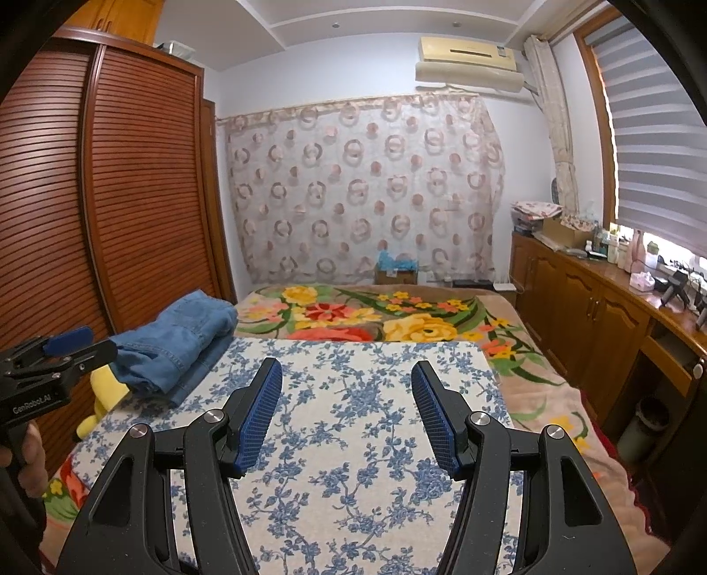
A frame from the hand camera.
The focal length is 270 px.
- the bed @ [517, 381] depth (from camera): 714 mm
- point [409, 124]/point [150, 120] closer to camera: point [150, 120]
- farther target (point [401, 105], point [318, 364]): point [401, 105]
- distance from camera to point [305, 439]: 330 mm
